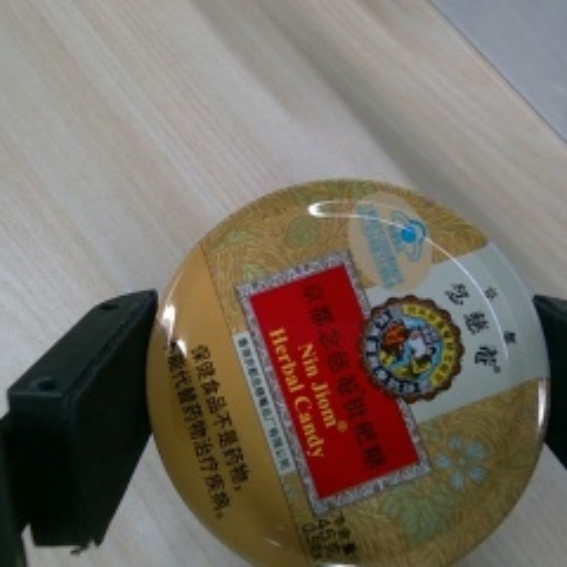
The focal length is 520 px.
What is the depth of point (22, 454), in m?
0.06
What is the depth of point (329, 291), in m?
0.08
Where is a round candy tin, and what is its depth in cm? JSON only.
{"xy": [348, 357], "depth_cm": 7.5}
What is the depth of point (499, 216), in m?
0.15
